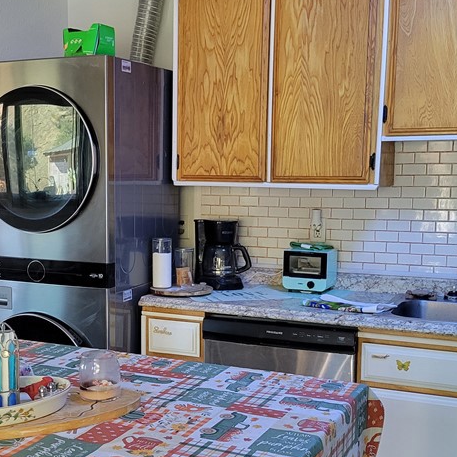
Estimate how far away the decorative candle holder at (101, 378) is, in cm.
176.4
